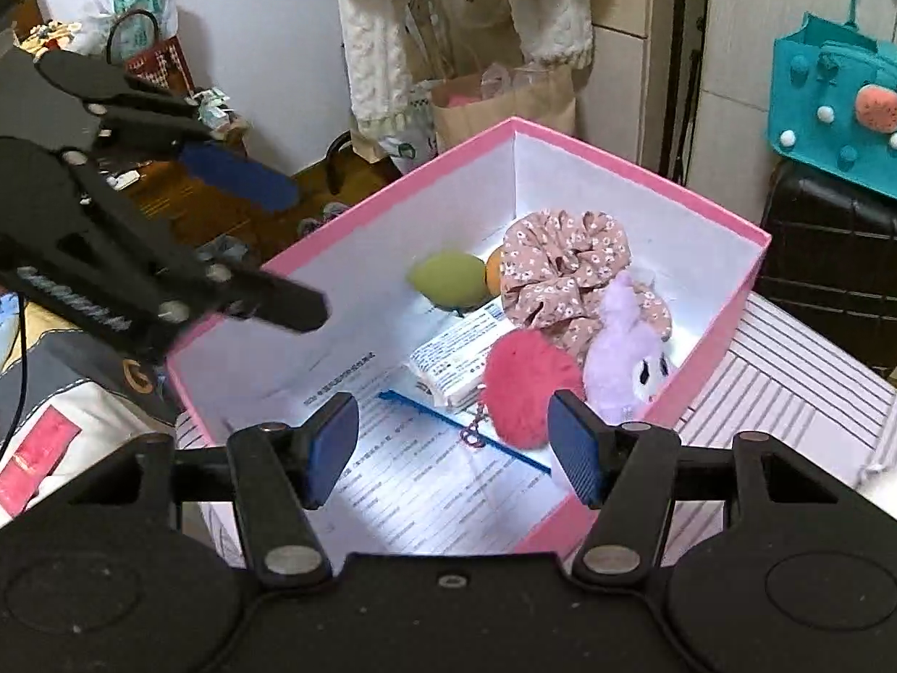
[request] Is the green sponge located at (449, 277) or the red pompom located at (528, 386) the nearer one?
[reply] red pompom
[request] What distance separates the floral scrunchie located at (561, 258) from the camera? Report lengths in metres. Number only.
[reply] 0.311
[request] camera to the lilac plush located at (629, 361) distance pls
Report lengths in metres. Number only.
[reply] 0.269
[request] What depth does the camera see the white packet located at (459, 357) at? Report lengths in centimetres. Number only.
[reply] 31.0
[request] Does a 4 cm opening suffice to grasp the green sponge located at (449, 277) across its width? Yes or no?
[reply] no
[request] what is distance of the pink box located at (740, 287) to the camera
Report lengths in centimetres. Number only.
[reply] 24.3
